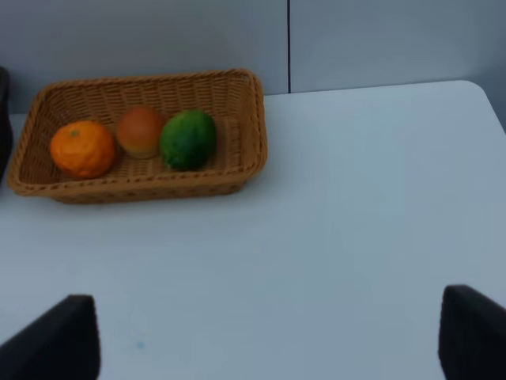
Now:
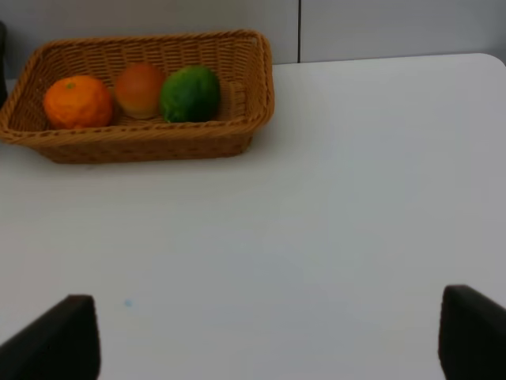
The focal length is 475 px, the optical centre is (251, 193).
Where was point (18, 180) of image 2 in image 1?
[30, 223]
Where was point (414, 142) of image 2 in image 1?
[398, 178]
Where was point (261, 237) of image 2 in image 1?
[258, 277]
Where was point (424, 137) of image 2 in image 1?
[407, 172]
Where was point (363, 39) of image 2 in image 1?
[349, 72]
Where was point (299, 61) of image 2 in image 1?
[289, 91]
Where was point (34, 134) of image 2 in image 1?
[45, 186]
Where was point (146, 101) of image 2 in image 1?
[147, 144]
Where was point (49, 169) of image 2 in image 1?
[58, 210]
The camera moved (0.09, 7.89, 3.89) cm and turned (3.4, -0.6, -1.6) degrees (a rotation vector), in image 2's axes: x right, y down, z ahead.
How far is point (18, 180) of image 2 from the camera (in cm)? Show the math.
In image 1: (30, 223)
Lens distortion: small
Without the rotation = (30, 223) rotated by (-3.4, 0.6, 1.6) degrees = (34, 245)
Parallax in y = 245 − 180 = 65 px
Pixels from centre = 245 − 193 = 52 px
Depth = (focal length × move down − pixels from centre × move ahead) / parallax = (475 × 7.89 − 52 × 3.89) / 65 = (3747.75 − 202.28) / 65 = 3545.47 / 65 = 54.5 cm
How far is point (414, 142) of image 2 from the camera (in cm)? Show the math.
In image 1: (398, 178)
Lens distortion: small
Without the rotation = (398, 178) rotated by (-3.4, 0.6, 1.6) degrees = (403, 210)
Parallax in y = 210 − 142 = 68 px
Pixels from centre = 210 − 193 = 17 px
Depth = (focal length × move down − pixels from centre × move ahead) / parallax = (475 × 7.89 − 17 × 3.89) / 68 = (3747.75 − 66.13) / 68 = 3681.62 / 68 = 54.1 cm
